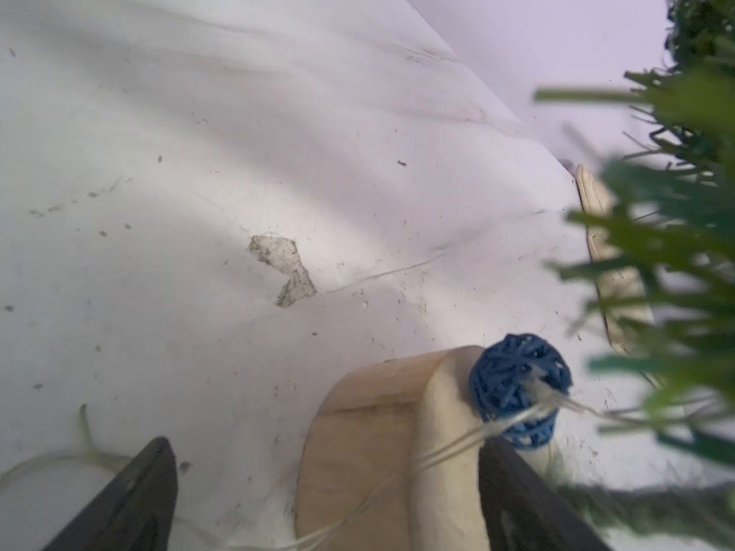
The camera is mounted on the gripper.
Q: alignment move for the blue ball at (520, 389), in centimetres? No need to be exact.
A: right: 5 cm, up: 0 cm
